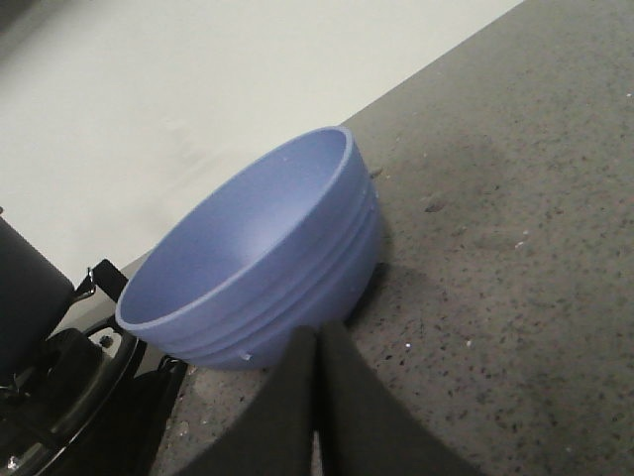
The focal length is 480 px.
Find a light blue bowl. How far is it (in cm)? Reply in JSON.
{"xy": [234, 255], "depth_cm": 32.1}
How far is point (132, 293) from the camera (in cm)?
26.1
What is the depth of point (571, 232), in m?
0.203
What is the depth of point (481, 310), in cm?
19.8
